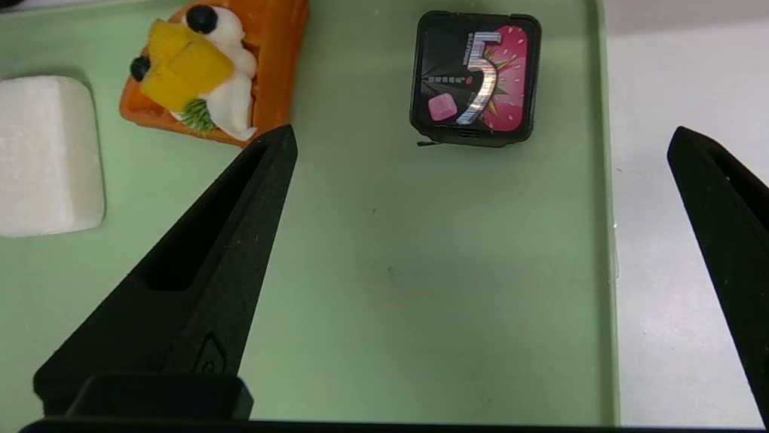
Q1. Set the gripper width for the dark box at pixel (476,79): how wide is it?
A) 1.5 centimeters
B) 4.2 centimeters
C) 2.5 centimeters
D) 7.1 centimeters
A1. B)

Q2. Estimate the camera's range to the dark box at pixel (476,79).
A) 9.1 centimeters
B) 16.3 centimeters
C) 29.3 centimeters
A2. B)

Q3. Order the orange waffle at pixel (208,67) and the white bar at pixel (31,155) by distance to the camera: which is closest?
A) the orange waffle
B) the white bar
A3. A)

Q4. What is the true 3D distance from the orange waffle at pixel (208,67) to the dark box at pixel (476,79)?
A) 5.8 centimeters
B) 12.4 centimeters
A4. B)

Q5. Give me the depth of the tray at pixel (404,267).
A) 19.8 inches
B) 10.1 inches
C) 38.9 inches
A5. B)

